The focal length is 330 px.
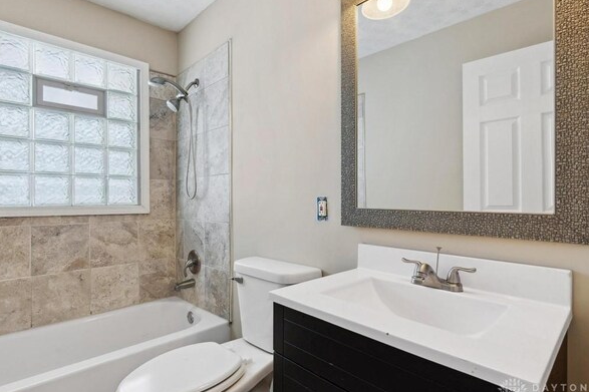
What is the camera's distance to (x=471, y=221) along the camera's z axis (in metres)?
1.07

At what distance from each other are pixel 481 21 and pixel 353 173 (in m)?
0.68

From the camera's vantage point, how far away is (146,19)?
95.6 inches

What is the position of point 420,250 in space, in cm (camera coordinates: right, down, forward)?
(46, 20, 119)

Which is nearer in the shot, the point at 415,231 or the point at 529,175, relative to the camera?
the point at 529,175

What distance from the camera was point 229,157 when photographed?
2.08m

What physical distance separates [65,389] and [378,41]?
2018 millimetres

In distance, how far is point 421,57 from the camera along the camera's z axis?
3.98 feet

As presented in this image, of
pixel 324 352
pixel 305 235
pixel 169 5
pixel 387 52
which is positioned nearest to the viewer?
pixel 324 352

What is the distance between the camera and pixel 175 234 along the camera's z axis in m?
2.62

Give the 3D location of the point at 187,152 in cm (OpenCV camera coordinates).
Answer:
(-83, -33, 249)

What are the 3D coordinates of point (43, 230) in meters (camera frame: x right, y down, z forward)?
(-1.58, 0.21, 2.02)

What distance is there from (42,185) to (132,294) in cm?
95

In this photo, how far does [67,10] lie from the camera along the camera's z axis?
2116mm

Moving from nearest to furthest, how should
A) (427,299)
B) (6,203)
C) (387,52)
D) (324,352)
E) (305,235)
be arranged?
1. (324,352)
2. (427,299)
3. (387,52)
4. (305,235)
5. (6,203)

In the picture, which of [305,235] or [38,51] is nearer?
[305,235]

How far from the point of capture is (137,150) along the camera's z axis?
2.44 meters

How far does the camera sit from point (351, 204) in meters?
1.39

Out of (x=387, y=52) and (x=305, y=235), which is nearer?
(x=387, y=52)

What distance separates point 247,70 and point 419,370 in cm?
178

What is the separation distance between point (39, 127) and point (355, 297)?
2174mm

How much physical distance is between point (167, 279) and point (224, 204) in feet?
3.08

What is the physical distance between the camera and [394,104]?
4.23 feet
